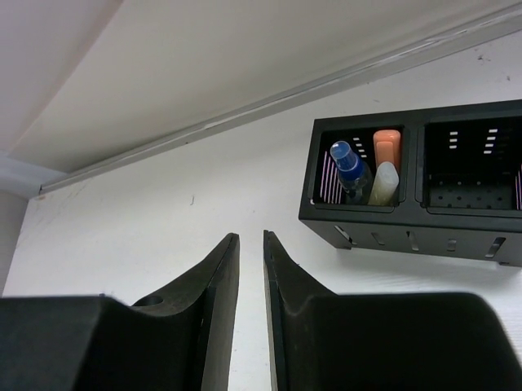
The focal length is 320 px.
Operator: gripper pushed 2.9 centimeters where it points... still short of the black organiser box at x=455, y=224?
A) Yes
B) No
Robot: A) Yes
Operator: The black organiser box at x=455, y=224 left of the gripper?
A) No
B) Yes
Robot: A) No
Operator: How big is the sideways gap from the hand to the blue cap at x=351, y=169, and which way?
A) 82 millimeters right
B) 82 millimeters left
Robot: A) 82 millimeters right
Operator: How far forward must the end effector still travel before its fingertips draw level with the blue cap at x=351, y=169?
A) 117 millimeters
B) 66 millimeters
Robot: A) 117 millimeters
